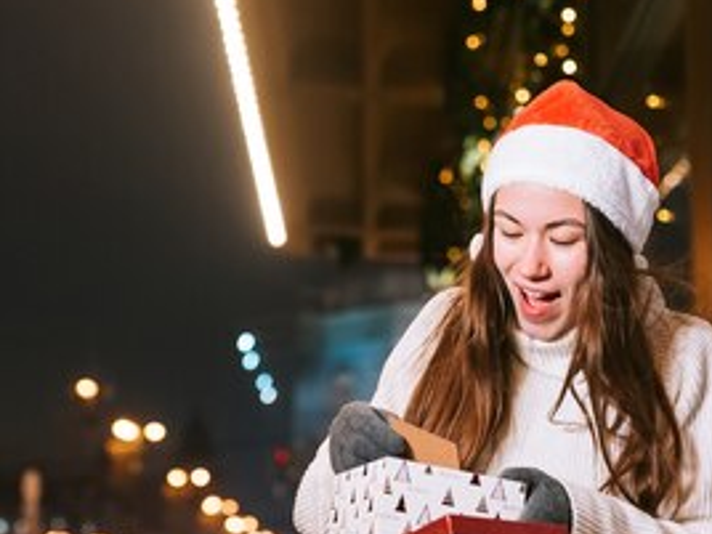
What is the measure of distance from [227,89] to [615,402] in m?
17.3

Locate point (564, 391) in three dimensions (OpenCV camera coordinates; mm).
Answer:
(322, 193, 3098)

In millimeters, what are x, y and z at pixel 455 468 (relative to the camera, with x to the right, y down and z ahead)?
(137, 277, 2763)

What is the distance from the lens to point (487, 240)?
131 inches

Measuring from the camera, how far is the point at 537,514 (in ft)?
8.74

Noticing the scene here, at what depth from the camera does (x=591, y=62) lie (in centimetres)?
1327

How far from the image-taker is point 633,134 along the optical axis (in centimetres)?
335

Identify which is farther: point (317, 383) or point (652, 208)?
point (317, 383)

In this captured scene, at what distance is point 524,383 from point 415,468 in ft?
1.84

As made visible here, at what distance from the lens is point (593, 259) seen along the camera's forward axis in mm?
3176

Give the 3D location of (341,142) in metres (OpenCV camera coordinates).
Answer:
(-0.19, -1.61, 25.88)

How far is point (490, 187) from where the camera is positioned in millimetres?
3373

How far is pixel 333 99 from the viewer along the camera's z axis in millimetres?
23797

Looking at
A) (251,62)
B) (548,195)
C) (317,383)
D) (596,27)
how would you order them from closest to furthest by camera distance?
(548,195), (596,27), (251,62), (317,383)

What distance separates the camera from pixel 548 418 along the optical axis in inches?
123

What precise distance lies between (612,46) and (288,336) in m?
25.5

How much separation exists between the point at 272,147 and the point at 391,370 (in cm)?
2107

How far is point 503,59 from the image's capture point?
16892mm

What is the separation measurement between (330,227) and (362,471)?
93.0ft

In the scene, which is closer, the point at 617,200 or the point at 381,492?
the point at 381,492

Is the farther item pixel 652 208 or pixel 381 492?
pixel 652 208

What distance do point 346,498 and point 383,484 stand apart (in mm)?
83

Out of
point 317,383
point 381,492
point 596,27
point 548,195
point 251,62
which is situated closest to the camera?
point 381,492
